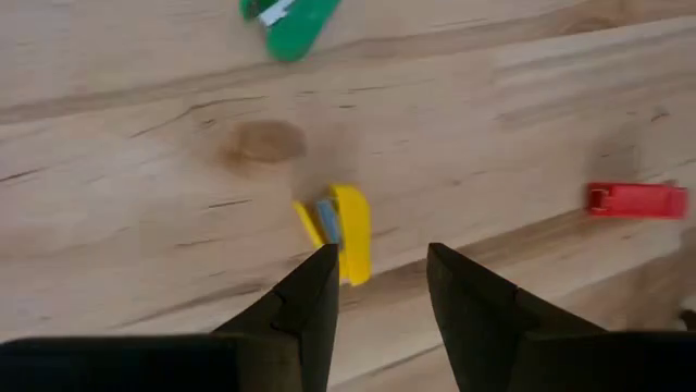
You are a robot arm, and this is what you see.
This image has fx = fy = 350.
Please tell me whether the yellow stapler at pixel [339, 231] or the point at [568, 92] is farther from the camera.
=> The point at [568, 92]
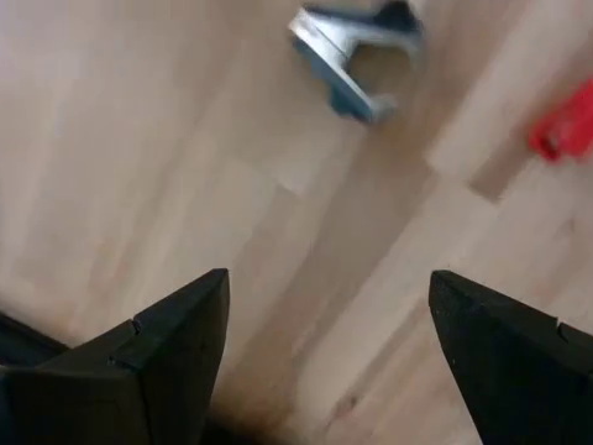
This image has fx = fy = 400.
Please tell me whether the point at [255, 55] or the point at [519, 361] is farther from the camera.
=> The point at [255, 55]
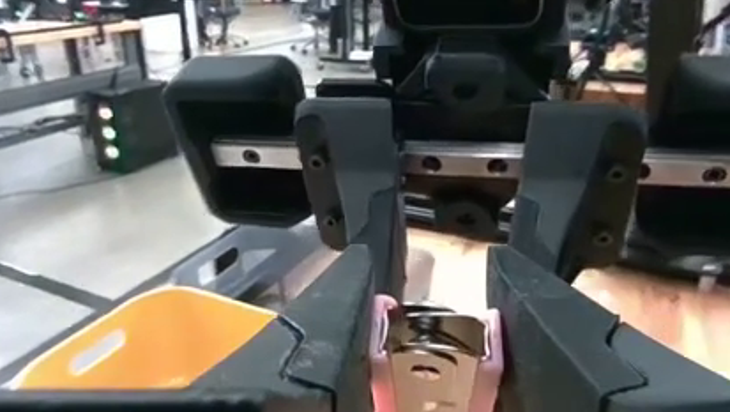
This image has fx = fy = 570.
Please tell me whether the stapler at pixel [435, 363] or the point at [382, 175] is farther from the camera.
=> The point at [382, 175]
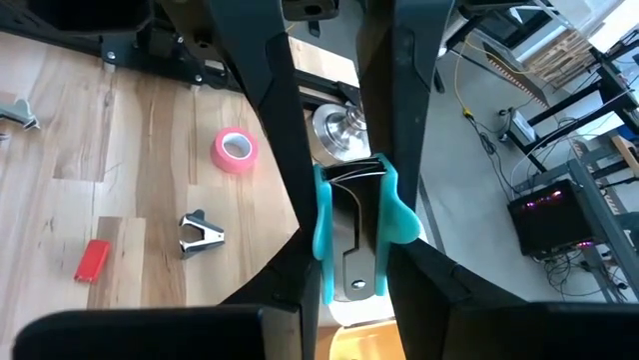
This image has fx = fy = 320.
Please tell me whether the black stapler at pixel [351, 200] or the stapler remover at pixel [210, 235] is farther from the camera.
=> The stapler remover
